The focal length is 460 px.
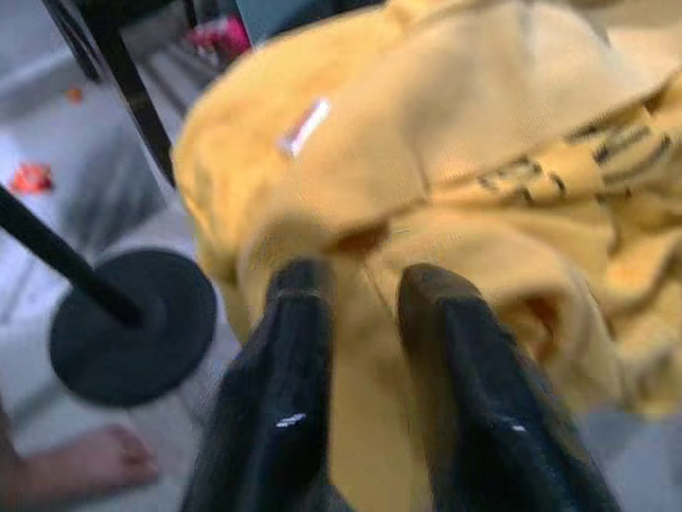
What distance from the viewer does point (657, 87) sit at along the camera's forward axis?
0.190 metres

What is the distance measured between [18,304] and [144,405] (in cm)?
34.0

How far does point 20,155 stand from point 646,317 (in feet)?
3.987

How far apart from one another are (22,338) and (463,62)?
955 millimetres

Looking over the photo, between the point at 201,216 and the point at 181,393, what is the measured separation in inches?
24.76

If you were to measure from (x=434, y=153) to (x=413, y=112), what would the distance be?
0.016 metres

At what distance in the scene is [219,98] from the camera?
0.848 ft

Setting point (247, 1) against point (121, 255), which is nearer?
point (247, 1)

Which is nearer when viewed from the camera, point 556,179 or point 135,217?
point 556,179

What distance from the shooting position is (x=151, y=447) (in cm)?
74.5

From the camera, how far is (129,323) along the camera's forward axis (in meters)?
0.805

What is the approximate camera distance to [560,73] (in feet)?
0.600

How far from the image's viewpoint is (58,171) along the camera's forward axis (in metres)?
0.995

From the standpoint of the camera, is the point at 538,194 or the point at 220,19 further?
the point at 220,19

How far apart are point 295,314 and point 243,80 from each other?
0.222m

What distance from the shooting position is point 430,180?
0.525 ft

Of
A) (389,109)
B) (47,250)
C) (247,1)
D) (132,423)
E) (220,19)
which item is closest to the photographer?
(389,109)

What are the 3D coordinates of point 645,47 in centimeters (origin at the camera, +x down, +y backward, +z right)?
(-9.4, -20.3, 13.7)

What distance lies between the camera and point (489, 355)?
2.56 inches

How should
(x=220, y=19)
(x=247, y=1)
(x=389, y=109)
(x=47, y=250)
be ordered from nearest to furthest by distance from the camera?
(x=389, y=109) → (x=247, y=1) → (x=47, y=250) → (x=220, y=19)

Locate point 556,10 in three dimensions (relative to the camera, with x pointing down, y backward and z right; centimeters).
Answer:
(-10.5, -19.3, 9.2)

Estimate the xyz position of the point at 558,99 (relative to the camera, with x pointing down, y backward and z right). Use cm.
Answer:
(-6.2, -18.0, 8.6)

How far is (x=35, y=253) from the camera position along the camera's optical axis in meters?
0.589
